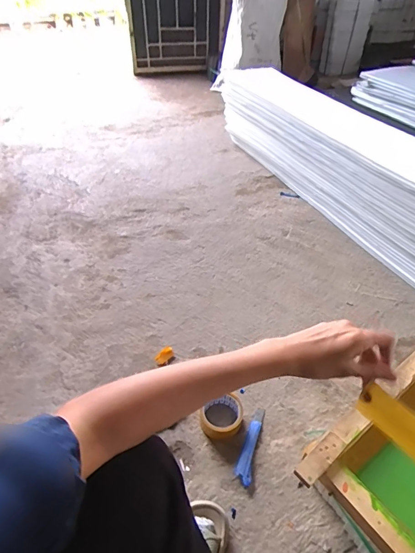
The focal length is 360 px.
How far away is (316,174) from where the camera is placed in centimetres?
130.5

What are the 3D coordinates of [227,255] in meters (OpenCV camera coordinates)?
(0.065, -0.069, 1.181)

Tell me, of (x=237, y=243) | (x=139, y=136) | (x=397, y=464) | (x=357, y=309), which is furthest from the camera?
(x=139, y=136)

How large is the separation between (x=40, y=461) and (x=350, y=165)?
1156 mm

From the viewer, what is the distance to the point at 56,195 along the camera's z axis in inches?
55.47

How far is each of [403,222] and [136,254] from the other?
813mm

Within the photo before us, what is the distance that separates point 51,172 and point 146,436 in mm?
1478

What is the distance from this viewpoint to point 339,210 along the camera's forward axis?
1264 millimetres

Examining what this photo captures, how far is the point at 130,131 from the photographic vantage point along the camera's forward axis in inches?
73.81

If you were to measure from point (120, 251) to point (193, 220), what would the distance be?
0.985 ft

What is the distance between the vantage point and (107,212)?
132.6cm

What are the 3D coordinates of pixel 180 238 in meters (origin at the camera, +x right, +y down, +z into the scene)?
(-0.092, -0.130, 1.242)

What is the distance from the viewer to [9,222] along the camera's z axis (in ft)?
4.209

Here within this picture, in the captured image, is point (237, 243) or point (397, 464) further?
point (237, 243)

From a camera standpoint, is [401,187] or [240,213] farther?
[240,213]

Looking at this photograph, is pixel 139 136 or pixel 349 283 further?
pixel 139 136

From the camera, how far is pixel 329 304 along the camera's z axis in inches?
40.89

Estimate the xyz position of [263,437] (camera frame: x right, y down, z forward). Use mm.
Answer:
(119, 345, 771)

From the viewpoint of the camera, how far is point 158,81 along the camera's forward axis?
260.6cm

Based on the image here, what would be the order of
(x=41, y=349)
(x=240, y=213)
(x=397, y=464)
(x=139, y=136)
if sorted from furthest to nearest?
(x=139, y=136) → (x=240, y=213) → (x=41, y=349) → (x=397, y=464)

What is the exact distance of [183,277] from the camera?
1.108m

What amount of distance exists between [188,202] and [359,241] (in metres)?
0.643

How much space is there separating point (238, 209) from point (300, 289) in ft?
1.473
